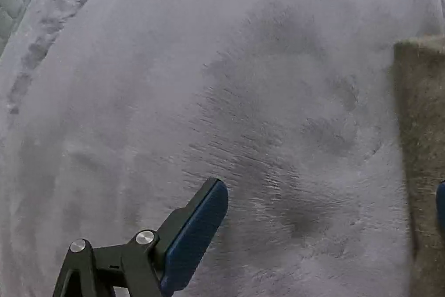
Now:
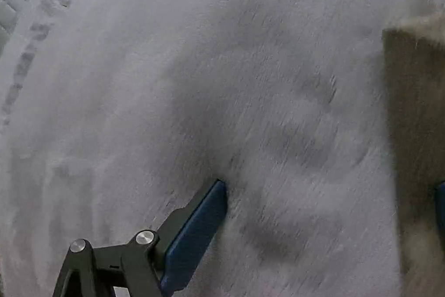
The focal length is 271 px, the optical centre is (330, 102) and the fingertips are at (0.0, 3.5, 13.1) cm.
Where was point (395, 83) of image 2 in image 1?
[404, 88]
